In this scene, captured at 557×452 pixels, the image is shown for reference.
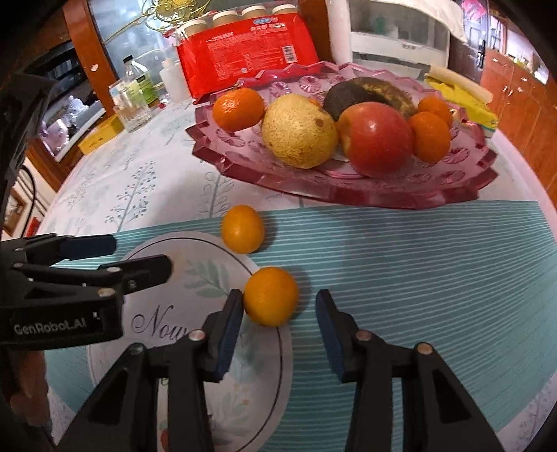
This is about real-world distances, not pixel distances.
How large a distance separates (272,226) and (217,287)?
0.206ft

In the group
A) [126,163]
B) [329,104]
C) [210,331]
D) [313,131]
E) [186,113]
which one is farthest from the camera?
[186,113]

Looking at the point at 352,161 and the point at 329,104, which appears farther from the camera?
the point at 329,104

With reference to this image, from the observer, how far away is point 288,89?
0.744ft

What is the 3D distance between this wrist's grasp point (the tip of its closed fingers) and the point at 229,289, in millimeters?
39

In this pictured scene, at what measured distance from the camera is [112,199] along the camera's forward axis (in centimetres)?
23.7

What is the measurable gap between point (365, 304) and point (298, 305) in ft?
0.144

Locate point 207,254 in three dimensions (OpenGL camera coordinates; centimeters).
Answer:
(-5.7, -1.2, -16.3)

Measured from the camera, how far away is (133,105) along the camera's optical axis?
1.106 ft

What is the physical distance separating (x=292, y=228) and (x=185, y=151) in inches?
7.92

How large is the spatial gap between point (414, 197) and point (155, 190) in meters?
0.258

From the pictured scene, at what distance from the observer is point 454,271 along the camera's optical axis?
12.2 centimetres

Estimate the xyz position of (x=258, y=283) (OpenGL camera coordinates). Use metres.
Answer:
(-0.011, -0.024, -0.115)

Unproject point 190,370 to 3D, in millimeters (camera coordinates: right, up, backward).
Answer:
(-29, -42, -55)

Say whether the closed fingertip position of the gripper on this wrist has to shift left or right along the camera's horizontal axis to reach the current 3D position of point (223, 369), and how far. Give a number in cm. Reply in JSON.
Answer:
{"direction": "left", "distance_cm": 2.2}

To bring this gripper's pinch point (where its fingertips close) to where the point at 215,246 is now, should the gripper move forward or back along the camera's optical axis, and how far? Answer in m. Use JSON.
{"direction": "forward", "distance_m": 0.036}

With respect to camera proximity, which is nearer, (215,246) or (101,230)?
(215,246)

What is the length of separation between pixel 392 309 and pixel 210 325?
0.111 meters

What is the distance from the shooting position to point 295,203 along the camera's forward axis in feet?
0.580

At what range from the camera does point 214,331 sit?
79mm

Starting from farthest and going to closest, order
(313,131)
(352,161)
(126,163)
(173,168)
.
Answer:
(126,163), (173,168), (352,161), (313,131)

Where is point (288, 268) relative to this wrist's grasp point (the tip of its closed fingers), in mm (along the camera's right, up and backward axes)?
(5, 16, -18)

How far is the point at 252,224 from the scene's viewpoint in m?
0.141

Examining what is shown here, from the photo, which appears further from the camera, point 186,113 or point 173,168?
point 186,113

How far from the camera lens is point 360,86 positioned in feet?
0.608

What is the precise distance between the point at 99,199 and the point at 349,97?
1.242 feet

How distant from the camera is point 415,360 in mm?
59
